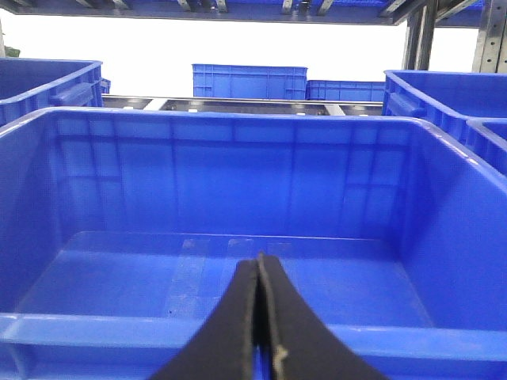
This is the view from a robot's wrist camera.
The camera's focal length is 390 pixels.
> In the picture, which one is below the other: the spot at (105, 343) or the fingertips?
the spot at (105, 343)
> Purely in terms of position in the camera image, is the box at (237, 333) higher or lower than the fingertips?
lower
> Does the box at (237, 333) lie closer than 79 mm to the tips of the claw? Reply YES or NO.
YES
